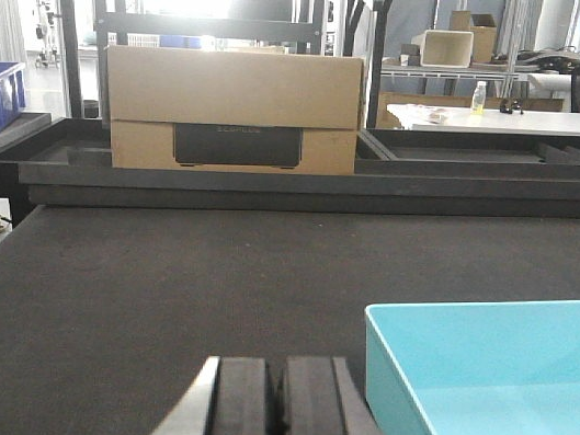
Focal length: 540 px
(1) width check, the cardboard box vs 8 centimeters: is it wider
A. No
B. Yes
Solution: B. Yes
(2) Camera-to-cardboard box range?
A. 99.5 centimeters
B. 55.4 centimeters
Solution: A. 99.5 centimeters
(3) Length of the cardboard box?
A. 46.3 centimeters
B. 207.9 centimeters
C. 76.4 centimeters
D. 126.1 centimeters
Solution: A. 46.3 centimeters
(4) Depth reading at the bin?
A. 15.1 centimeters
B. 8.0 centimeters
C. 54.8 centimeters
D. 28.8 centimeters
Solution: C. 54.8 centimeters
